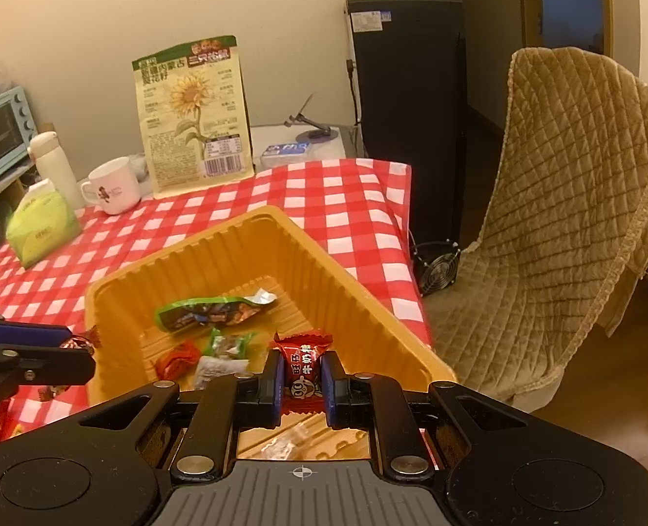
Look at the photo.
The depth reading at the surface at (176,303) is 30.9 cm.
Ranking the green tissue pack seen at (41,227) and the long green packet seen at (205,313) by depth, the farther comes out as the green tissue pack.
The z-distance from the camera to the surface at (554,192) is 58.0 cm.
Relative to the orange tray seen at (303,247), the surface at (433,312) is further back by 43.9 cm.
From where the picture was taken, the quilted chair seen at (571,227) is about 54.5 cm away.
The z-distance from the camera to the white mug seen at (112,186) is 54.0 cm.
